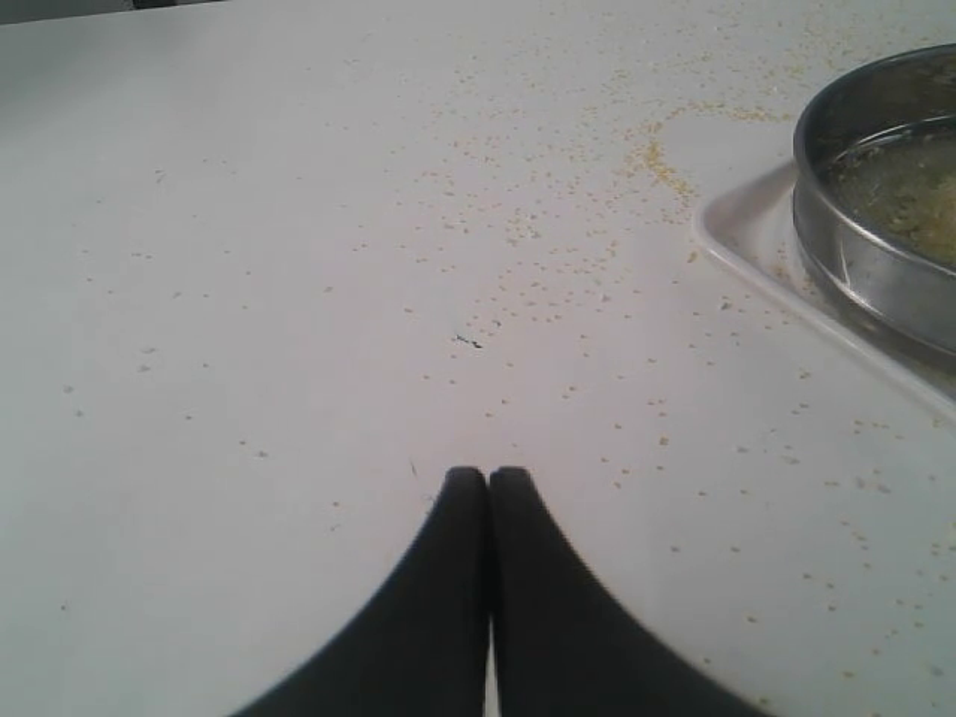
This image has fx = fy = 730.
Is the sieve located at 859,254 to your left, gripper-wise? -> no
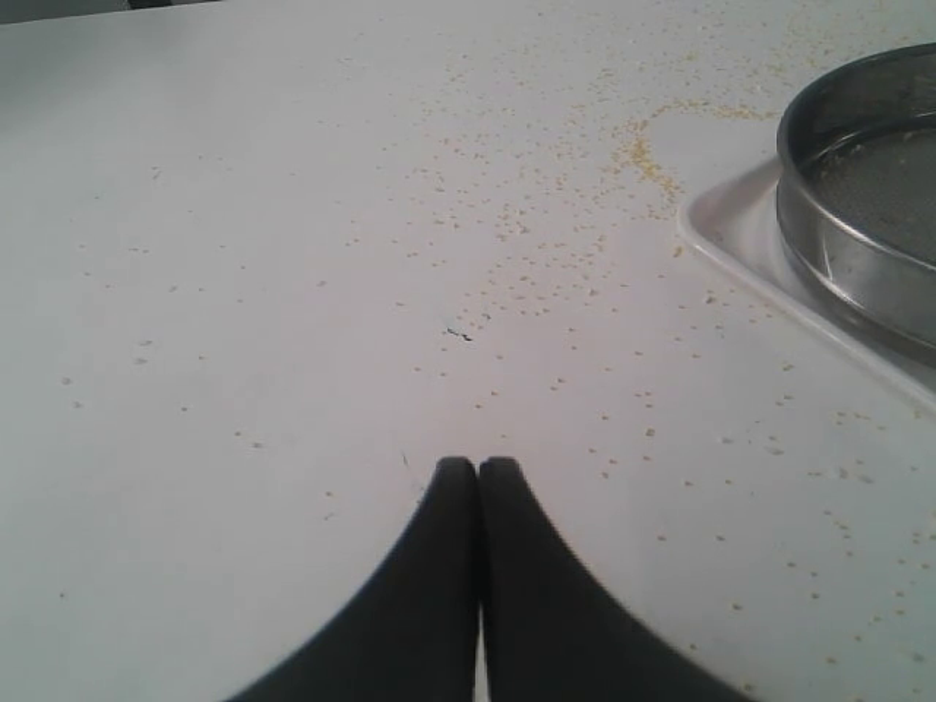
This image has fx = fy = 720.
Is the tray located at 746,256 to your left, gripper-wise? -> no
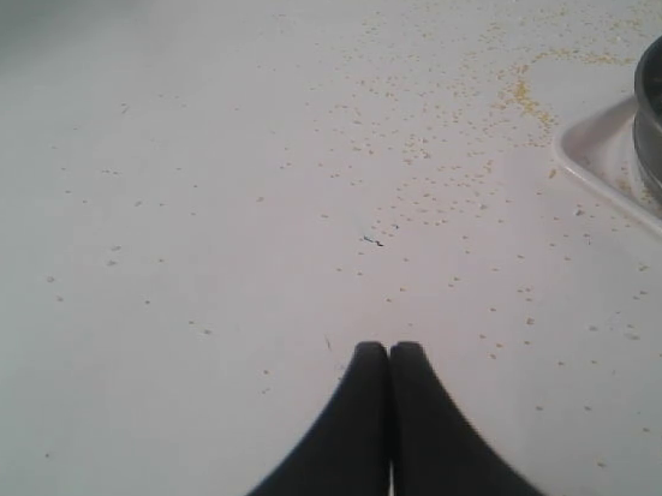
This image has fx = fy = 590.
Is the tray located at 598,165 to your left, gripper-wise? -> no
